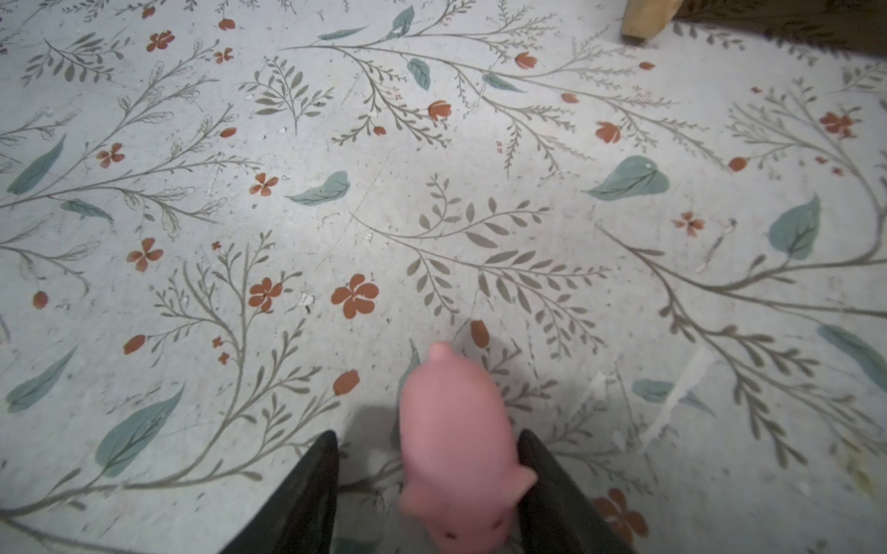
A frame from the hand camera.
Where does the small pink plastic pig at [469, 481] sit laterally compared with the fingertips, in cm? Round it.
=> Right 1 cm.
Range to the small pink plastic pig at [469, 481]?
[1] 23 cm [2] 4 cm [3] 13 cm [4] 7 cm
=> 4
